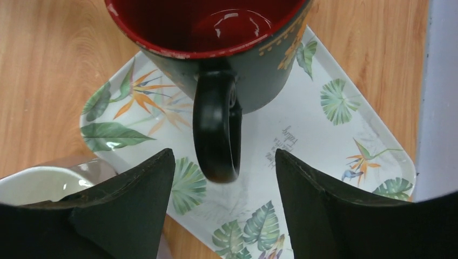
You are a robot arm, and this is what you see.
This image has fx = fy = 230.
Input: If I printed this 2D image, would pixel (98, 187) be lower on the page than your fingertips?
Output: yes
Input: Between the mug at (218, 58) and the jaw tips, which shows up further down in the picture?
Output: the jaw tips
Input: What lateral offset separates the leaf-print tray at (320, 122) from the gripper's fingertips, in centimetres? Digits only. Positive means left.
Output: -15
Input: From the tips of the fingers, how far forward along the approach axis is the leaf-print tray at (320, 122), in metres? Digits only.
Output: 0.15
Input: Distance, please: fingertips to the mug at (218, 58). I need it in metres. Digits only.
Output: 0.07
